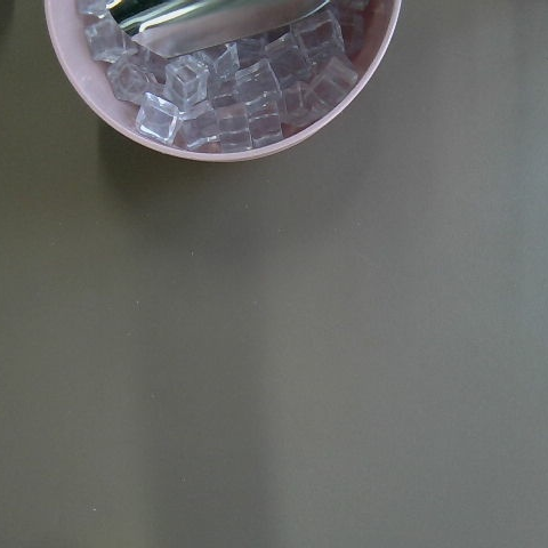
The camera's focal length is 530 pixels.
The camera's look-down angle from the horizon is 87 deg.
